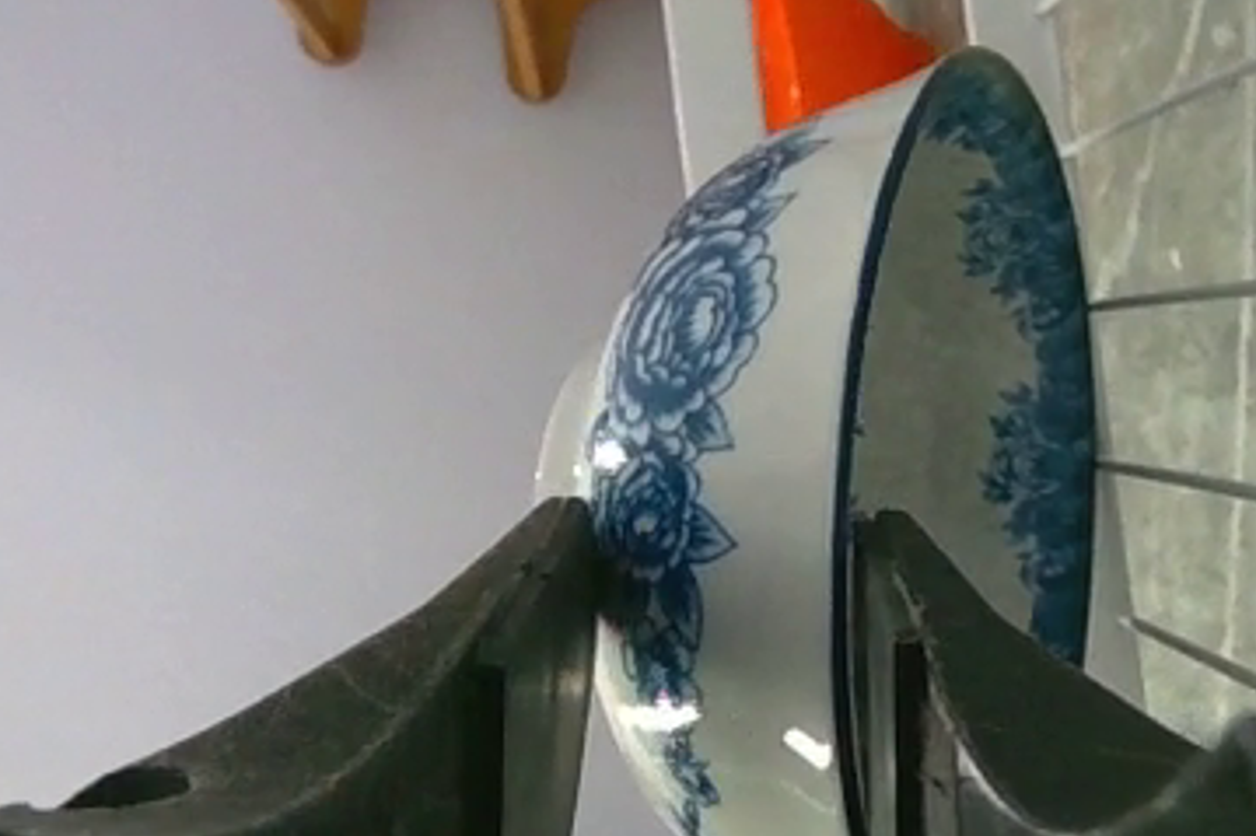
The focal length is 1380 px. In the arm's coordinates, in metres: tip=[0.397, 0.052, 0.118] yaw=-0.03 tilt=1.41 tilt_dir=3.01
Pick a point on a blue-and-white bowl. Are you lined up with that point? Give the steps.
Blue-and-white bowl: pixel (848, 337)
Where the gripper would land if lowered vertically: (750, 526)
Error right in the image ≈ -0.006 m (as if seen from straight overhead; perspective puts the point's pixel right of the landing spot)
Error up in the image ≈ 0.022 m
Image right, in the arm's axes = (cos(yaw), sin(yaw)) = (cos(-0.03), sin(-0.03)) = (1.000, -0.030)
Image up, in the arm's axes = (-sin(yaw), cos(yaw)) = (0.030, 1.000)
Move = error right × image right + error up × image up = -0.006 × (1.000, -0.030) + 0.022 × (0.030, 1.000) = (-0.005, 0.022) m
Target = tip + move = (0.397, 0.052) + (-0.005, 0.022) = (0.392, 0.074) m
Distance to move = √((-0.005)² + 0.022²) = 0.023 m
Lined up (within 0.02 m)? 0.023 ≥ 0.02, so no
